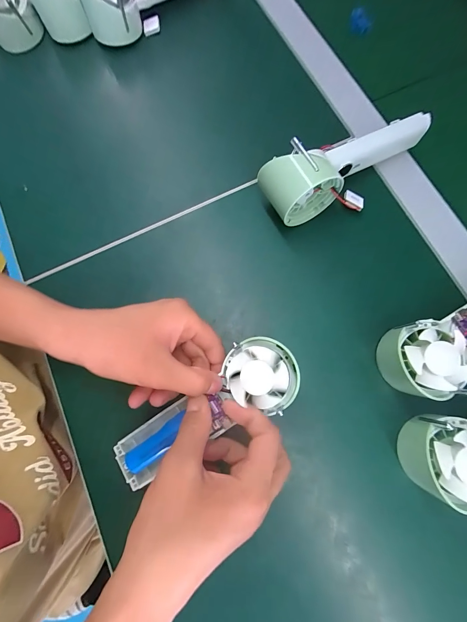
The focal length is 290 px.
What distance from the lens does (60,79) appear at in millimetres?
420

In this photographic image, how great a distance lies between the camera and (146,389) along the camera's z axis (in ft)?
0.770

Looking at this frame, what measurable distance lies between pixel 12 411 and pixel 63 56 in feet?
1.497

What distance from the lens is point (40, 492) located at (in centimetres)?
21.1

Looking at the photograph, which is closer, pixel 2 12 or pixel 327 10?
pixel 2 12

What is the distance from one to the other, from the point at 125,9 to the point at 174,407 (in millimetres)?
472

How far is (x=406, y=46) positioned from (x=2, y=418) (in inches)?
33.58

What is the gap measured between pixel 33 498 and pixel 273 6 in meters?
0.615

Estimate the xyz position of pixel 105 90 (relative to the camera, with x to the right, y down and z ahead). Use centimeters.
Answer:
(-18.3, -31.6, 42.1)

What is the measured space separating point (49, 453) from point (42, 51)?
1.656 ft

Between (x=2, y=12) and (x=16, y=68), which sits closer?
(x=2, y=12)

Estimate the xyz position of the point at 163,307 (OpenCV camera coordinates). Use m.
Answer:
(-0.055, -0.003, 0.229)

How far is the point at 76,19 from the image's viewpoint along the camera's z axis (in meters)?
0.363

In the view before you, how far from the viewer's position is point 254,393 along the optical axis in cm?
22.5

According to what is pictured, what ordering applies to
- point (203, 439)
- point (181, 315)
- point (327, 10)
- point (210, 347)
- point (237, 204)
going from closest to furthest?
1. point (203, 439)
2. point (181, 315)
3. point (210, 347)
4. point (237, 204)
5. point (327, 10)

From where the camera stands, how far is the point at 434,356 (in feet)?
0.738

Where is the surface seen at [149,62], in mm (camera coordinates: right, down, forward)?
(-119, -352, 416)

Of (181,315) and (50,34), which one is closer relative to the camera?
(181,315)

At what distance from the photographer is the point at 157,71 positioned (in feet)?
1.417

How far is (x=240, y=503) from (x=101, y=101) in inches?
21.05

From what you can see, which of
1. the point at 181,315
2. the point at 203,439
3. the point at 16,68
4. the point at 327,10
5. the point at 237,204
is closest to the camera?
the point at 203,439

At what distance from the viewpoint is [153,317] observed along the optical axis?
0.724ft

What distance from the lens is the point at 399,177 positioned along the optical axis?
313 millimetres
